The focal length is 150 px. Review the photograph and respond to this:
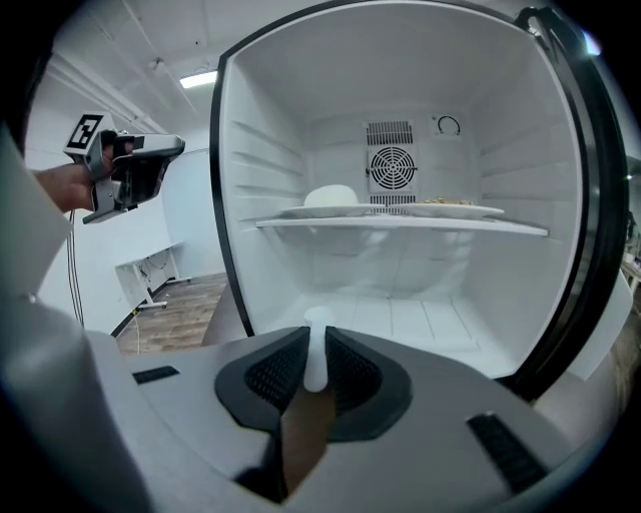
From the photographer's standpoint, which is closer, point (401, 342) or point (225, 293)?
point (401, 342)

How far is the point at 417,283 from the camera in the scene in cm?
29.3

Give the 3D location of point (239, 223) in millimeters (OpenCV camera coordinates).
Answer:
(-94, -35, 163)

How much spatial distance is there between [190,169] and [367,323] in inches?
138.18

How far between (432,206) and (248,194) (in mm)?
202

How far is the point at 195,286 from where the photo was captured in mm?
2183

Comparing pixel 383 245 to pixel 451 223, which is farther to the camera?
pixel 383 245

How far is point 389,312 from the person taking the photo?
0.816ft

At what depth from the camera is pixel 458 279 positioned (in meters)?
0.256

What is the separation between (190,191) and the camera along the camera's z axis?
84.92 inches

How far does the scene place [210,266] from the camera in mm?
2545

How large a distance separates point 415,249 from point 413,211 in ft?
0.570

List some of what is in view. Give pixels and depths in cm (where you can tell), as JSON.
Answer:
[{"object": "white mound", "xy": [331, 197], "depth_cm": 19.2}, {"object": "white stick", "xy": [317, 357]}, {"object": "shelf", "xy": [402, 222], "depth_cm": 12.6}]

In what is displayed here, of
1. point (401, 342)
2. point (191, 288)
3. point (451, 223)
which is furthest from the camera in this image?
point (191, 288)

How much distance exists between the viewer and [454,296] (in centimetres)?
25.3

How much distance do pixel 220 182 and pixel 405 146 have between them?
1.011 feet

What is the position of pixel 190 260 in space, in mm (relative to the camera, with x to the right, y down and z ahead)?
(-2493, 114, 2386)

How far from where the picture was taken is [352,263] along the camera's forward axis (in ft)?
1.094
